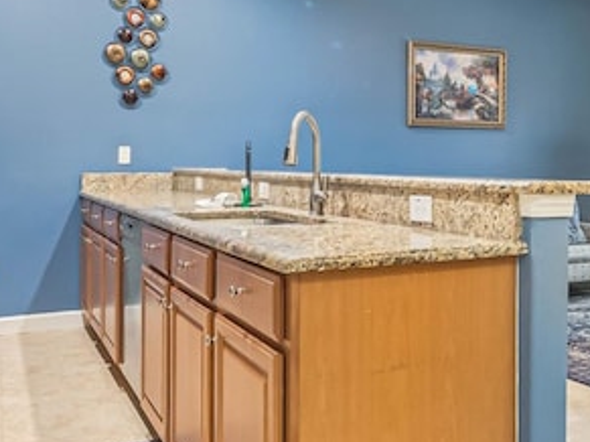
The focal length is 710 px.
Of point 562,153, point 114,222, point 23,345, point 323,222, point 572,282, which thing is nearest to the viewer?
point 323,222

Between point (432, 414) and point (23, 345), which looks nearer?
point (432, 414)

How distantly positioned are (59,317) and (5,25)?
1847mm

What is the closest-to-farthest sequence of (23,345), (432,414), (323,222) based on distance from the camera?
(432,414) < (323,222) < (23,345)

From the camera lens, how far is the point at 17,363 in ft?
13.4

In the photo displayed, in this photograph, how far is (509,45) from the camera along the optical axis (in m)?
6.19

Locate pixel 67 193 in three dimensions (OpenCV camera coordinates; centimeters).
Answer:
(-142, -19, 484)

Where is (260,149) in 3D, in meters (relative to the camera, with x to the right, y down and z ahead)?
(-0.24, -0.54, 5.35)

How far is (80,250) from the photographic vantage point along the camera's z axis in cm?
486

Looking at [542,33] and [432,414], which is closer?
[432,414]

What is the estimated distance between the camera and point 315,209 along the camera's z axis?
8.77 feet

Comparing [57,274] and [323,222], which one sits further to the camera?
[57,274]

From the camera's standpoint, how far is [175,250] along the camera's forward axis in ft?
7.99

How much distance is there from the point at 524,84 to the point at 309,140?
7.56 ft

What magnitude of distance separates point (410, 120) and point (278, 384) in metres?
4.55

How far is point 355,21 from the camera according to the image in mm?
5591

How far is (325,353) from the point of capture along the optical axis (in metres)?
1.56

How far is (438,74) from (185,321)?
167 inches

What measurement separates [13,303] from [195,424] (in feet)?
9.68

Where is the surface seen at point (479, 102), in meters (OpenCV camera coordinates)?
(1.63, -1.05, 6.11)

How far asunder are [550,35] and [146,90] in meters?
3.74

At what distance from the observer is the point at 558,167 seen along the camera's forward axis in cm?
655

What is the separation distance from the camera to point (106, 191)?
16.0ft
